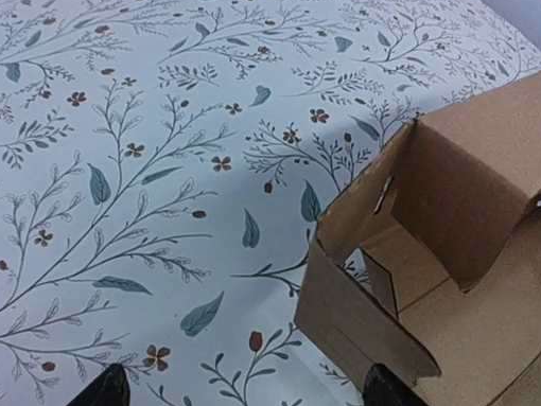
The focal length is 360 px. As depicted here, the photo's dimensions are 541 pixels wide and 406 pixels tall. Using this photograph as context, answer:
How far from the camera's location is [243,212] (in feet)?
0.747

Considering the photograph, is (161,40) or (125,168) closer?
(125,168)

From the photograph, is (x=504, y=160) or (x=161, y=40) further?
(x=161, y=40)

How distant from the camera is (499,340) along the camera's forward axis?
0.194m

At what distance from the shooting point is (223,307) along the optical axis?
0.638 feet

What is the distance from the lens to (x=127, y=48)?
0.971 feet

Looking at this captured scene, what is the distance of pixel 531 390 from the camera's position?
0.182 m

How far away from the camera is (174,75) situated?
28.4 cm

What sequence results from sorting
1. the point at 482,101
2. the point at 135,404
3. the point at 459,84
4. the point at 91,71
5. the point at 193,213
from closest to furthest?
the point at 482,101, the point at 135,404, the point at 193,213, the point at 91,71, the point at 459,84

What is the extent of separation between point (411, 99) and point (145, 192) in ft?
0.832

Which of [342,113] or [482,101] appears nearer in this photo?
[482,101]

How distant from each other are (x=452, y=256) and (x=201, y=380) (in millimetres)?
137

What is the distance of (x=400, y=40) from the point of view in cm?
37.8

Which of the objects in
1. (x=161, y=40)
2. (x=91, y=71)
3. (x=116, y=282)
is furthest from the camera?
(x=161, y=40)

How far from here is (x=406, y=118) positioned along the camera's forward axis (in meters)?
0.304

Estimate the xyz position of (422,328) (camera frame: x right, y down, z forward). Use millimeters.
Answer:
(90, 73, 192)

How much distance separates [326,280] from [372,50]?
32.1 centimetres

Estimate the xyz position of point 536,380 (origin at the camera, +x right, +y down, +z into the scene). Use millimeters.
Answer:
(188, 122, 186)

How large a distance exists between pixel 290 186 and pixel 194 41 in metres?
0.177

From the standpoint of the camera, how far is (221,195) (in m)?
0.232

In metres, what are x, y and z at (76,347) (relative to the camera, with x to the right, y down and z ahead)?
(-0.104, 0.079, 0.167)

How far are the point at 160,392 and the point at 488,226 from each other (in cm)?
16.7

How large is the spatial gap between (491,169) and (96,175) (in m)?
0.224
